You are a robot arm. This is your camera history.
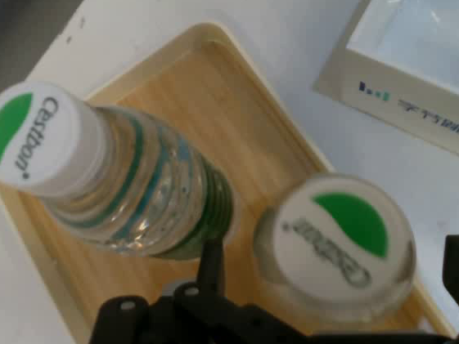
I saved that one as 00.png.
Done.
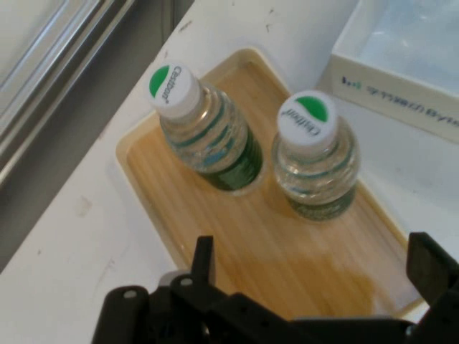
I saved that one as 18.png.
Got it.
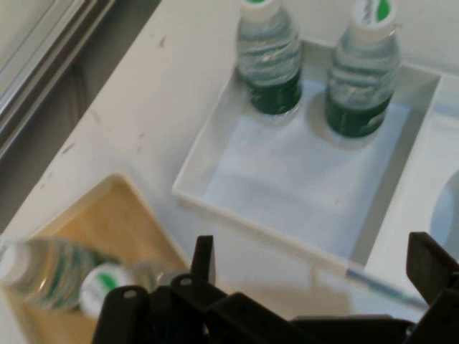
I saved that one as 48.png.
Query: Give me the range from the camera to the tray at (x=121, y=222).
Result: The camera is separated from the tray at (x=121, y=222) by 19.9 inches.
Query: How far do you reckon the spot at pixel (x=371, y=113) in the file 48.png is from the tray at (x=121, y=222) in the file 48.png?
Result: The 3D distance between the spot at pixel (x=371, y=113) in the file 48.png and the tray at (x=121, y=222) in the file 48.png comes to 11.8 inches.
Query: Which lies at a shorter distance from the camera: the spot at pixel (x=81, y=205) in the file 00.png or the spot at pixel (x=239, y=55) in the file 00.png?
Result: Weighing the spot at pixel (x=81, y=205) in the file 00.png against the spot at pixel (x=239, y=55) in the file 00.png for camera distance, the nearer is the spot at pixel (x=81, y=205) in the file 00.png.
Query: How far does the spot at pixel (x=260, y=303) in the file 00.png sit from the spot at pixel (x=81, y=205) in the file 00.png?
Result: Straight-line distance, the spot at pixel (x=81, y=205) in the file 00.png to the spot at pixel (x=260, y=303) in the file 00.png: 6.8 inches.
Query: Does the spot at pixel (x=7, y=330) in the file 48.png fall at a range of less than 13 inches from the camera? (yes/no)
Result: No.
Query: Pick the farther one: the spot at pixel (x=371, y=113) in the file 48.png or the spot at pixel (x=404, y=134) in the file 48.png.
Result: Given the spot at pixel (x=371, y=113) in the file 48.png and the spot at pixel (x=404, y=134) in the file 48.png, the farther one from the lens is the spot at pixel (x=404, y=134) in the file 48.png.
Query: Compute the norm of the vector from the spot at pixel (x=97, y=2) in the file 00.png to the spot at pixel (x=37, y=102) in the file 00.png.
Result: The vector from the spot at pixel (x=97, y=2) in the file 00.png to the spot at pixel (x=37, y=102) in the file 00.png has a length of 10.1 inches.
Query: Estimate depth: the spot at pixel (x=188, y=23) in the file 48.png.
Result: In camera coordinates, the spot at pixel (x=188, y=23) in the file 48.png has a depth of 23.0 inches.
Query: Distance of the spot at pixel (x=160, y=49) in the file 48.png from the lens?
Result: The depth of the spot at pixel (x=160, y=49) in the file 48.png is 22.9 inches.
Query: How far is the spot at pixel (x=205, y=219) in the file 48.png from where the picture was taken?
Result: From the lens, the spot at pixel (x=205, y=219) in the file 48.png is about 19.2 inches away.
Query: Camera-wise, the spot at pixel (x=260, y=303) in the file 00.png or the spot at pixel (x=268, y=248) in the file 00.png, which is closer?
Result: Out of the spot at pixel (x=260, y=303) in the file 00.png and the spot at pixel (x=268, y=248) in the file 00.png, closest to the camera is the spot at pixel (x=268, y=248) in the file 00.png.
